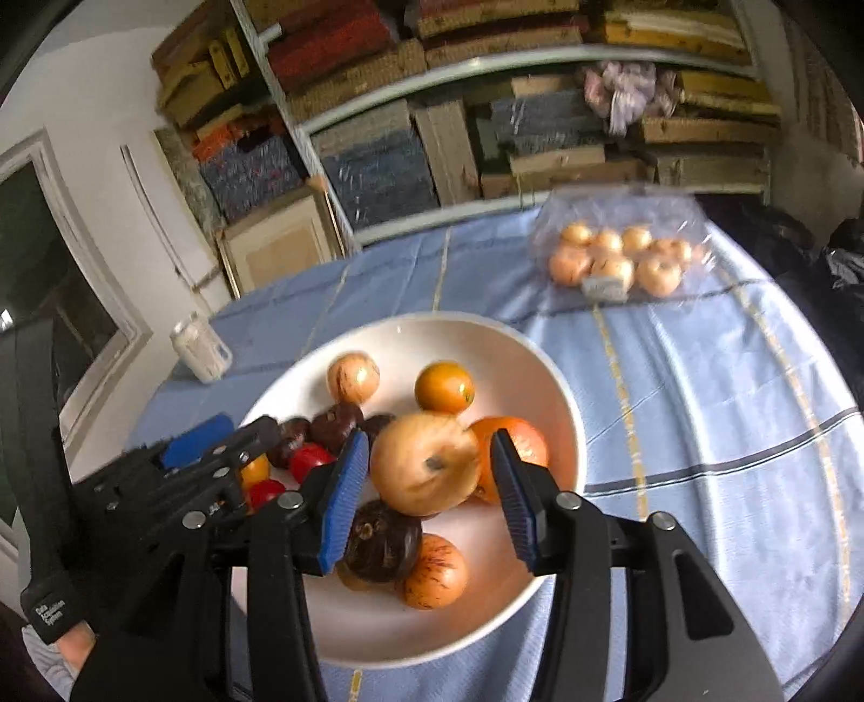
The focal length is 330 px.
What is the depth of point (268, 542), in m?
0.058
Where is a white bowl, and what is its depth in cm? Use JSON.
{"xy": [358, 629], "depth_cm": 12.7}
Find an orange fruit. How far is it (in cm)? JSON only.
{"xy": [445, 386], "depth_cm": 20.6}
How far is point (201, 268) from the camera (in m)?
1.268
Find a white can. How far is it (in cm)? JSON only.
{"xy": [199, 347], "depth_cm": 37.0}
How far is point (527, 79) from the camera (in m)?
0.803
